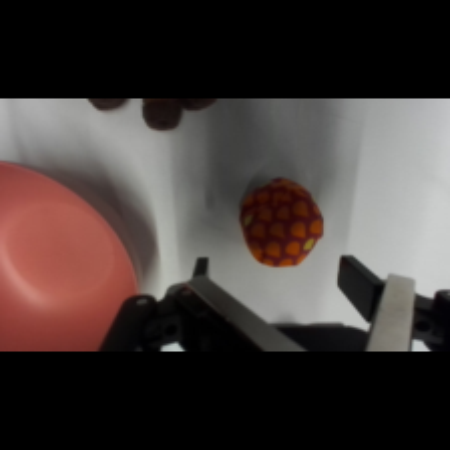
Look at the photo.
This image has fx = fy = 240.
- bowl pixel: (55, 272)
